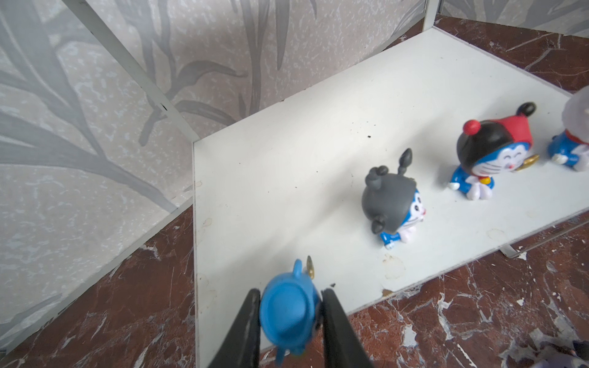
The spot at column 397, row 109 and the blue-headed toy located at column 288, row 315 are 6.7 inches apart.
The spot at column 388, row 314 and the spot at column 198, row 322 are 8.4 inches apart.
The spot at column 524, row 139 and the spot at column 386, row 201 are 2.7 inches apart.
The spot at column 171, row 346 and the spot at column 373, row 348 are 10.6 inches apart.
